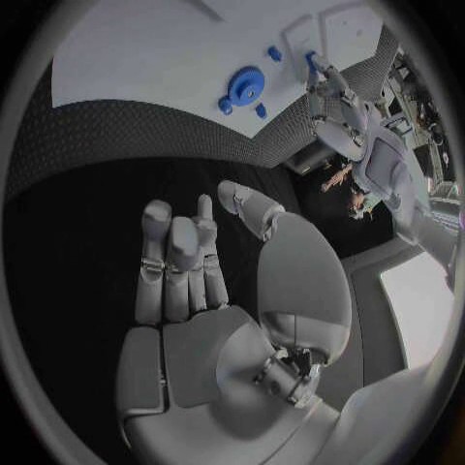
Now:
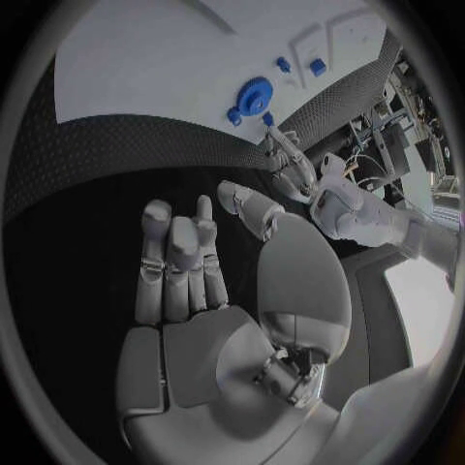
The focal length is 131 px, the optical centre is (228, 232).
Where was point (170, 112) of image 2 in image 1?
[161, 100]
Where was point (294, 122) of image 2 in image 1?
[289, 116]
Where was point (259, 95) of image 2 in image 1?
[250, 84]
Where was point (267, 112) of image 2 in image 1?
[260, 104]
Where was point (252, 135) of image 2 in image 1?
[245, 126]
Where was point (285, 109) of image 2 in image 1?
[279, 102]
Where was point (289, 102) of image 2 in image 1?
[282, 94]
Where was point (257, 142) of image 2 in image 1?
[251, 136]
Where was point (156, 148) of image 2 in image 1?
[148, 136]
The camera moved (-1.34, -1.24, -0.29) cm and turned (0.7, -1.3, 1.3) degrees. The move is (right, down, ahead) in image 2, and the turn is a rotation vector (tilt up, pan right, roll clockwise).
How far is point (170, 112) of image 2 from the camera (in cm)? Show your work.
Match in image 1: (161, 100)
Lens distortion: too large to triangulate
Depth by eye ≈ 13.0 cm
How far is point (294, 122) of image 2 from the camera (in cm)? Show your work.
Match in image 1: (289, 116)
Lens distortion: too large to triangulate
Depth by eye ≈ 28.8 cm
